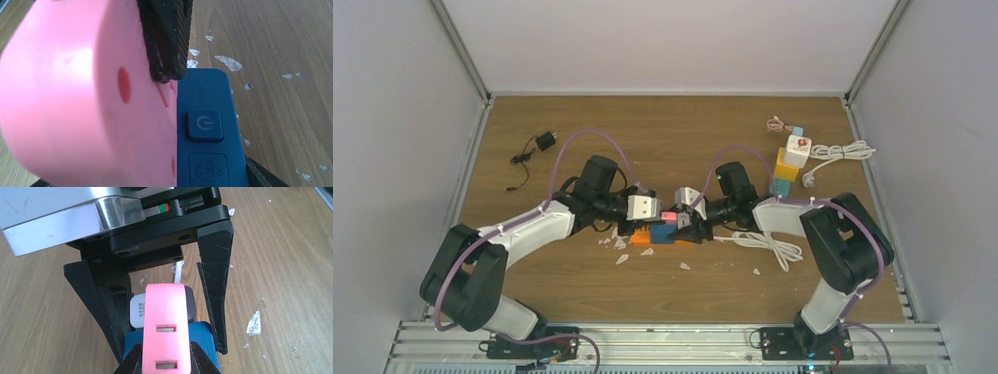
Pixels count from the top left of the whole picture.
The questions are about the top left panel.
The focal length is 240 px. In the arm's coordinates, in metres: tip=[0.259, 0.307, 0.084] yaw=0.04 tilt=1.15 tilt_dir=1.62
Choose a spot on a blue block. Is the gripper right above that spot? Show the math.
Blue block: at (210, 152)
Going straight down, the gripper lands at: (156, 173)
Gap right in the image ~ 0.017 m
Gap up in the image ~ -0.002 m
Image right, in the arm's axes = (cos(yaw), sin(yaw)) = (cos(0.04), sin(0.04)) = (0.999, 0.040)
Image up, in the arm's axes = (-sin(yaw), cos(yaw)) = (-0.040, 0.999)
Move = gap right * image right + gap up * image up = 0.017 * (0.999, 0.040) + (-0.002) * (-0.040, 0.999) = (0.017, -0.001) m
Goal = tip + move = (0.259, 0.307) + (0.017, -0.001) = (0.276, 0.306) m
Distance to move = sqrt(0.017**2 + (-0.001)**2) = 0.017 m
Lined up (within 0.02 m)? 0.017 < 0.02, so yes
